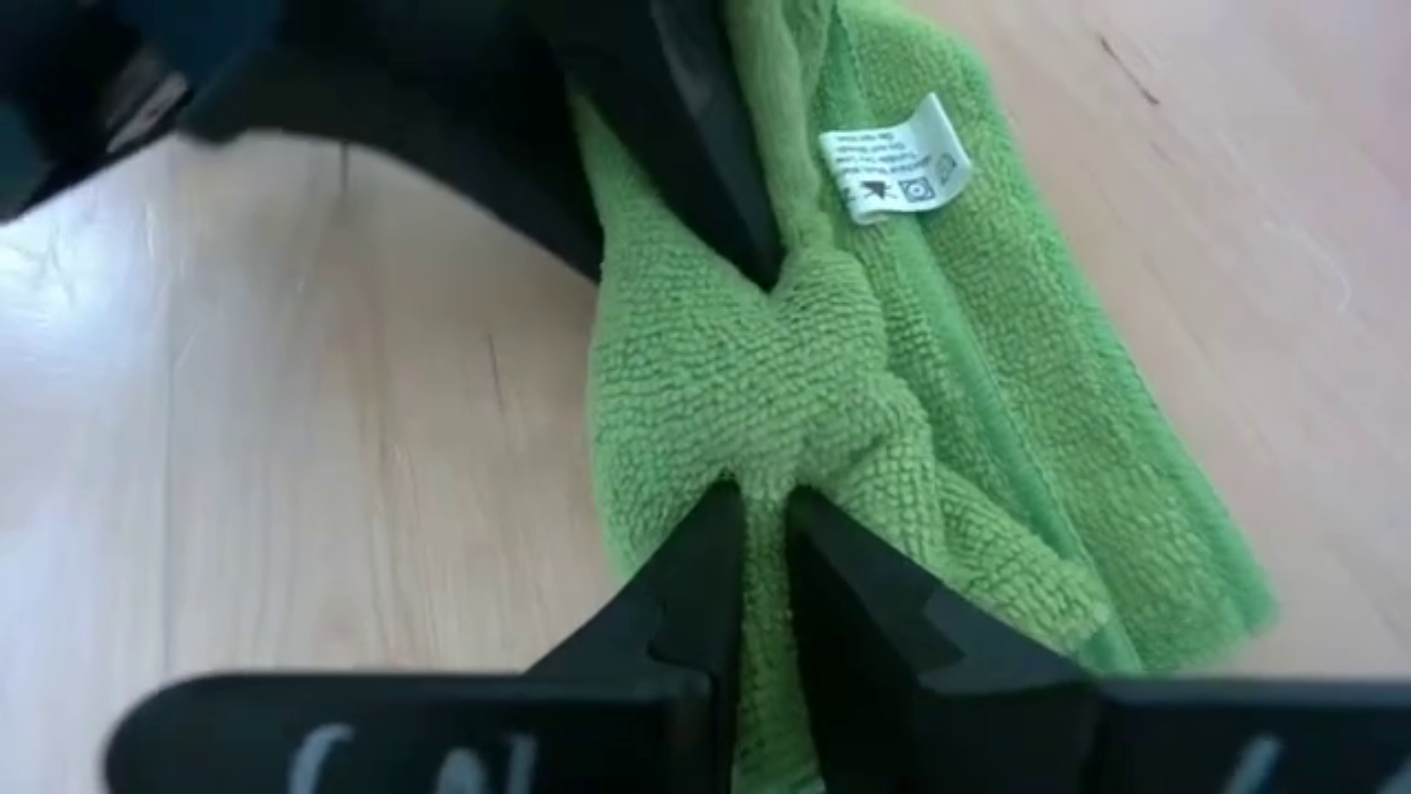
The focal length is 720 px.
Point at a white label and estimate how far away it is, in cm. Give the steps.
Position in the image: (896, 162)
Opposite edges: (838, 186), (960, 141)
Apparent span = sqrt((960 - 838)^2 + (186 - 141)^2) = 130 px
Real span: about 2.4 cm
Depth = focal length * real span / apparent span = 720 * 2.4 / 130 = 13.3 cm
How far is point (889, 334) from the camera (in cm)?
11.6
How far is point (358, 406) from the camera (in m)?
0.125
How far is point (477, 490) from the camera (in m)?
0.117
